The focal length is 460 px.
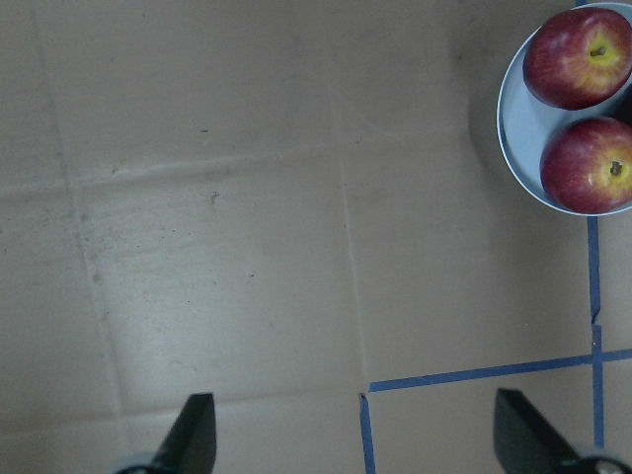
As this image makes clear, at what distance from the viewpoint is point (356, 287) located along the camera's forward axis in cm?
44.3

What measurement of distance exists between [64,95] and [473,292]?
1.391ft

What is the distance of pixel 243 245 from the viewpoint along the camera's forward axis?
1.428 feet

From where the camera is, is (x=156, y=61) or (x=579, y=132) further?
(x=156, y=61)

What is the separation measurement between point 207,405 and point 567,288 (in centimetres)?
41.3

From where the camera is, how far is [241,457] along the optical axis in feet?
1.533

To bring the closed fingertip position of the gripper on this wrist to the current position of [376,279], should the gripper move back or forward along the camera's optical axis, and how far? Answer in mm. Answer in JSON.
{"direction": "forward", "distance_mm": 283}

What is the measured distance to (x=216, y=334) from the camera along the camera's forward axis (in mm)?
448

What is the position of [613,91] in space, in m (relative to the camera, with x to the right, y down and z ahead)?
(0.228, -0.112, 0.355)

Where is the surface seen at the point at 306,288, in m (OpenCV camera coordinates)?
(-0.015, 0.053, 0.443)

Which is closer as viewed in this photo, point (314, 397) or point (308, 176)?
point (308, 176)

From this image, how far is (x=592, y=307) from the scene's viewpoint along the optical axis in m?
0.450

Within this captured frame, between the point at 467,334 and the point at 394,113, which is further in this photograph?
the point at 467,334

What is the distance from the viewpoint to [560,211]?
17.13 inches

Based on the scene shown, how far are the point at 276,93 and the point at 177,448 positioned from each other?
0.353m

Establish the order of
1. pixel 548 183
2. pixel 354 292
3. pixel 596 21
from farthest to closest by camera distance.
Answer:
pixel 354 292 > pixel 548 183 > pixel 596 21

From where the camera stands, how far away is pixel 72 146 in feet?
1.374

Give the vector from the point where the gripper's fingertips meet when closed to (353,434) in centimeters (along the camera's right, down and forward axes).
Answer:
(2.1, 14.4, 30.6)

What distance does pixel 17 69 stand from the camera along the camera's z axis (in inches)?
16.06

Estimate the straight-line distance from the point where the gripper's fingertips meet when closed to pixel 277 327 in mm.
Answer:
295

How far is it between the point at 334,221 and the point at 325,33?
17.0 cm

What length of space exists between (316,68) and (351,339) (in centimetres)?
25.9

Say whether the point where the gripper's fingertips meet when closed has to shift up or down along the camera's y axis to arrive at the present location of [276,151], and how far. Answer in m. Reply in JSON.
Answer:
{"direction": "up", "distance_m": 0.136}

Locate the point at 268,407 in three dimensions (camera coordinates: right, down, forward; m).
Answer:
(-0.054, 0.175, 0.460)

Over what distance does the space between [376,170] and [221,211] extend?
0.495 ft

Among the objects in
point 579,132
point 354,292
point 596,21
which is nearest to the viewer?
point 596,21

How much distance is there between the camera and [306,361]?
17.84 inches
